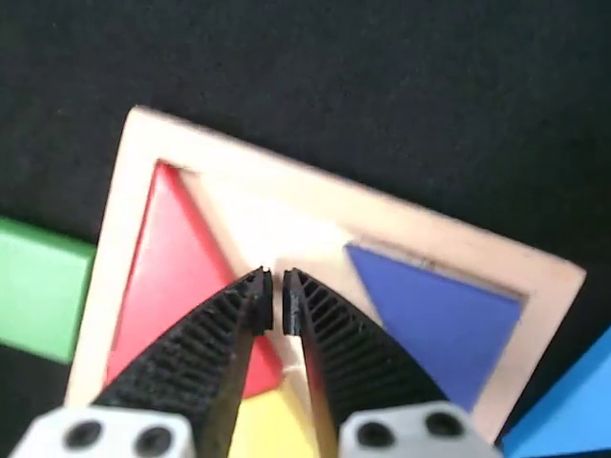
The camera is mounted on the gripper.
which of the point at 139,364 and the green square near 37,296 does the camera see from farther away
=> The green square near 37,296
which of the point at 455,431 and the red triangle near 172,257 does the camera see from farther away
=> The red triangle near 172,257
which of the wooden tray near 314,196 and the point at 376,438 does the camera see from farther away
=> The wooden tray near 314,196
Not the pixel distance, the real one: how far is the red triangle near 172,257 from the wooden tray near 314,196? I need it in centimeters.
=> 4.5cm
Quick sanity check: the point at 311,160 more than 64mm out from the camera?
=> Yep
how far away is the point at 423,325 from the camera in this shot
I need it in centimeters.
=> 12.3cm
